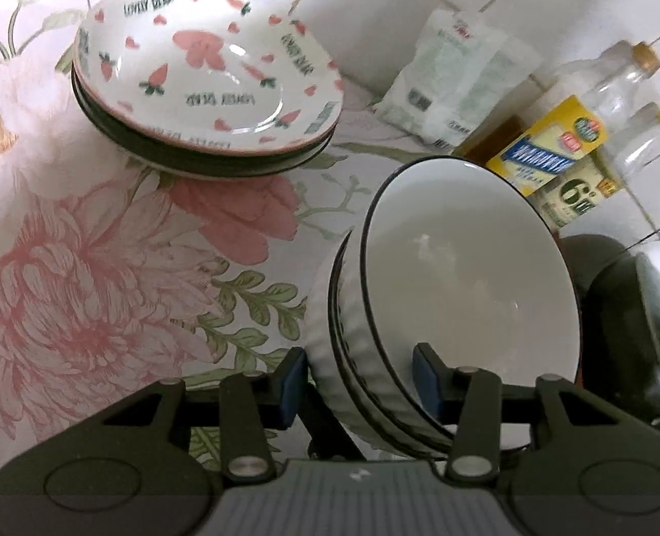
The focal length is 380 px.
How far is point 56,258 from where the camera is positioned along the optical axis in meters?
0.161

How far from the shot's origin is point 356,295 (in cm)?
12.1

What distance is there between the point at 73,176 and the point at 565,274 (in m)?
0.271

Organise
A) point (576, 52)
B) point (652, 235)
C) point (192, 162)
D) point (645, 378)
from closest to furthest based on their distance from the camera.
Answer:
1. point (192, 162)
2. point (576, 52)
3. point (645, 378)
4. point (652, 235)

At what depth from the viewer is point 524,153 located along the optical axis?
0.338 metres

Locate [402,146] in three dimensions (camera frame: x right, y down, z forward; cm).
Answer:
(6.9, -11.7, 35.1)

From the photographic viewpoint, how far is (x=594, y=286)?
43.2 cm

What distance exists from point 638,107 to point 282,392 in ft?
1.539

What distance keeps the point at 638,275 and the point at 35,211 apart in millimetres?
571

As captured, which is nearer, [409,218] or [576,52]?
[409,218]

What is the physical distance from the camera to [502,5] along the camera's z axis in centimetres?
26.8

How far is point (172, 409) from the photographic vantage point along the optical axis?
0.079 m

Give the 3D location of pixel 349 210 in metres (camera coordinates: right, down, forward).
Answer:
(0.014, -0.043, 0.279)

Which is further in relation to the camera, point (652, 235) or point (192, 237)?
point (652, 235)

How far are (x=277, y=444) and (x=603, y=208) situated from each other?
0.520 m

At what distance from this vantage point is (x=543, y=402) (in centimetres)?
7.6

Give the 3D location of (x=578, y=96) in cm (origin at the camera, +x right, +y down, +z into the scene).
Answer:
(23.1, -16.4, 27.7)

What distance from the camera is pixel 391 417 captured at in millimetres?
117

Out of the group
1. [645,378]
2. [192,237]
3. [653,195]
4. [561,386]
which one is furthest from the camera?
[653,195]

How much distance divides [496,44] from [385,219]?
25.5 cm

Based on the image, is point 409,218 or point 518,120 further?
point 518,120

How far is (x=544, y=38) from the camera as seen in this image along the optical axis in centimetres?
28.2

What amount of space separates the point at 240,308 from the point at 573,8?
389 mm
